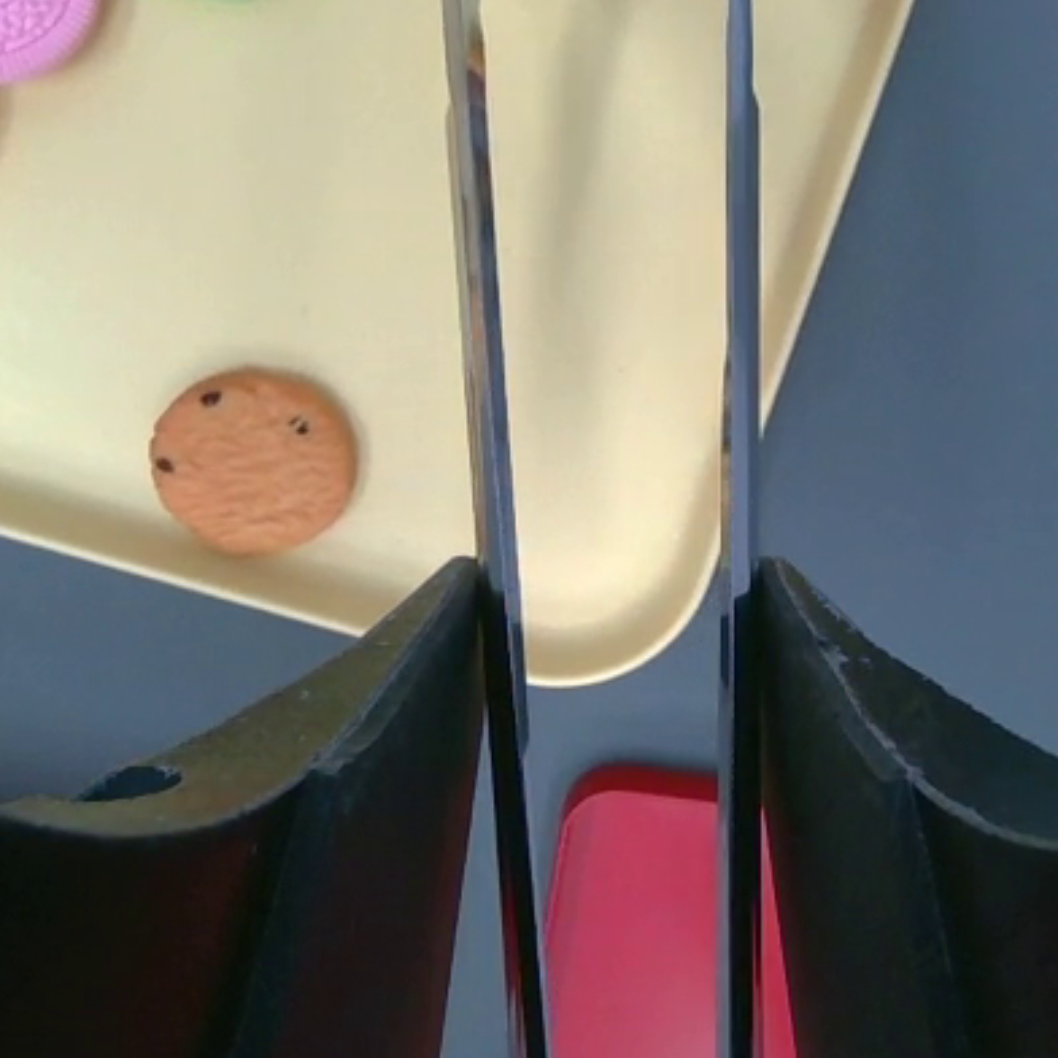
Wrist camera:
Prompt: On which side should I place a label so it sits over the orange cookie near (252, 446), right or left?
Response: left

Prompt: After mirroring the image top-to-bottom, is the orange cookie on the right or left side?
Response: left

